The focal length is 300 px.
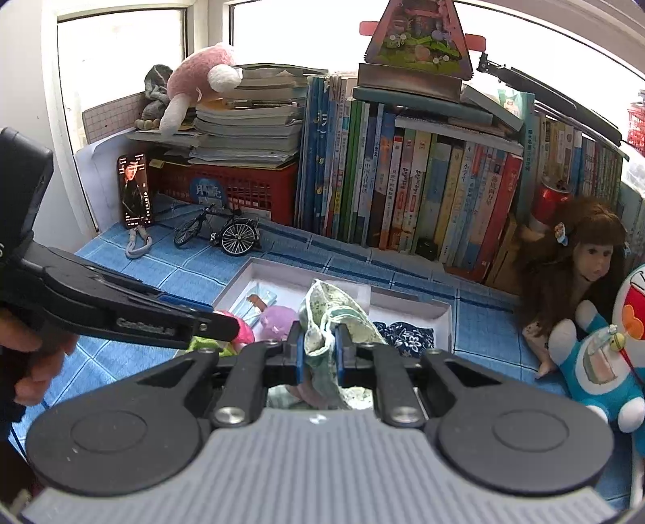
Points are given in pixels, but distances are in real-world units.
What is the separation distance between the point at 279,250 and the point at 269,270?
8.5 centimetres

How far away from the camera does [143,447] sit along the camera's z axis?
0.040m

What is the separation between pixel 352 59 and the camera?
0.546m

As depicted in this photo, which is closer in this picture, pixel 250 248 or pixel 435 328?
pixel 435 328

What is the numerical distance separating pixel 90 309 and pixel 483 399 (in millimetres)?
144

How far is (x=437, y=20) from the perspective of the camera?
0.351 meters

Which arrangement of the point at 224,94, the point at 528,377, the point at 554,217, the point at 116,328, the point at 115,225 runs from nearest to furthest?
the point at 116,328
the point at 528,377
the point at 554,217
the point at 224,94
the point at 115,225

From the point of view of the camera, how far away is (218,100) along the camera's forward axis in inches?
18.08

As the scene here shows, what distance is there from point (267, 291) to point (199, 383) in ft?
1.191

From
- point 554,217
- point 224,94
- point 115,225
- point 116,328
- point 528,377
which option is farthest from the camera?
point 115,225

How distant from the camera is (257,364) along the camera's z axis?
0.260ft

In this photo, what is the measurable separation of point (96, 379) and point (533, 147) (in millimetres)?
707

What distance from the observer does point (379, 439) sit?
0.161 ft

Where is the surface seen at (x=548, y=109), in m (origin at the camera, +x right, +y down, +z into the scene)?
(0.364, -0.236, 0.328)

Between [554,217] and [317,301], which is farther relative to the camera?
[554,217]

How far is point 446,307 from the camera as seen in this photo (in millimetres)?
383

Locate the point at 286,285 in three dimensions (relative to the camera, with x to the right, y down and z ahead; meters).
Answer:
(-0.050, 0.042, 0.445)

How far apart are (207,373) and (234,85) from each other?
48.5 centimetres

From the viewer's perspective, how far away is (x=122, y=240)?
52.6 centimetres

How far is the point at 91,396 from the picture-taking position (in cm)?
5.0

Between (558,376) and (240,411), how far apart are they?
0.458 metres

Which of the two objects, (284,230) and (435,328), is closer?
(435,328)

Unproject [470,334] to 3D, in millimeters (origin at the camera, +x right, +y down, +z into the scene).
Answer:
(214, 110, 380)
